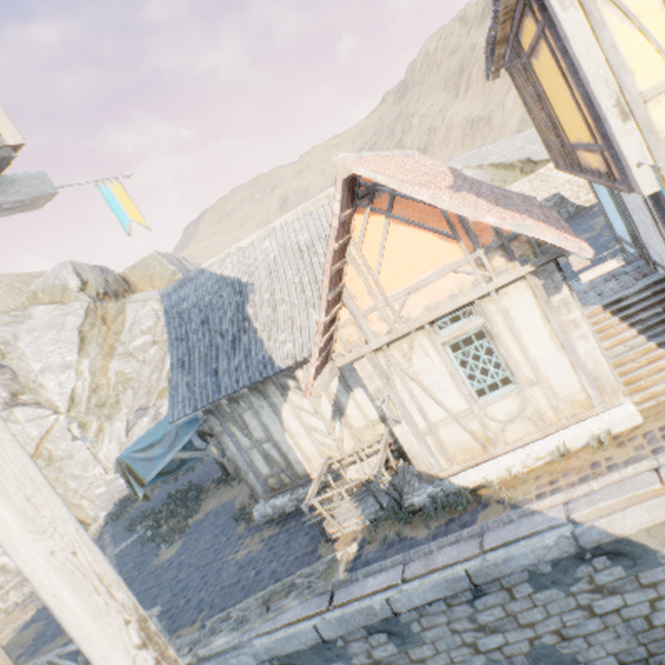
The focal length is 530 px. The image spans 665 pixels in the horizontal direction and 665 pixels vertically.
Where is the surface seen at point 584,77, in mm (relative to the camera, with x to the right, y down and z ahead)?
(3080, -3121, 5898)

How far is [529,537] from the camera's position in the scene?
802cm

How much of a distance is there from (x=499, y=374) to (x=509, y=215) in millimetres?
2844

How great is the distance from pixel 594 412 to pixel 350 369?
559 centimetres

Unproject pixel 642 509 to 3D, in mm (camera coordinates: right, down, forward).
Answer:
(4436, 2506, 7281)

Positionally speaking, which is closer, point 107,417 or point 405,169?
point 405,169

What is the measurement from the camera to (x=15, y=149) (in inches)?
146

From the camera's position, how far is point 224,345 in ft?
46.0

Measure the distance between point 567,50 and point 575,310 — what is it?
4.24 meters

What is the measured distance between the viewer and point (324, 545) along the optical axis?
38.2ft

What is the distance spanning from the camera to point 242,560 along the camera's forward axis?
13306mm

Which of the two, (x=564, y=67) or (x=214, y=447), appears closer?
(x=564, y=67)

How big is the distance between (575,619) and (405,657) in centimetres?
293

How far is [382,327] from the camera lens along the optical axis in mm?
9439

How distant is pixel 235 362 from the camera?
13.5 m

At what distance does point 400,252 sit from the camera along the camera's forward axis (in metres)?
8.89

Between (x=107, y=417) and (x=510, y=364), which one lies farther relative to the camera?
(x=107, y=417)

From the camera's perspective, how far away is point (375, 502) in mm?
11673

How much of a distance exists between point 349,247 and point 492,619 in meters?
6.47

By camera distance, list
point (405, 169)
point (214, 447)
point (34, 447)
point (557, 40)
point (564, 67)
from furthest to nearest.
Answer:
1. point (34, 447)
2. point (214, 447)
3. point (405, 169)
4. point (564, 67)
5. point (557, 40)

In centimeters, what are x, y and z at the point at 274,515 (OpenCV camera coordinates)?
(-134, 456, 1435)

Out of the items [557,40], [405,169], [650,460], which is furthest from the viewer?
[405,169]

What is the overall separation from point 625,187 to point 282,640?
9.15 meters
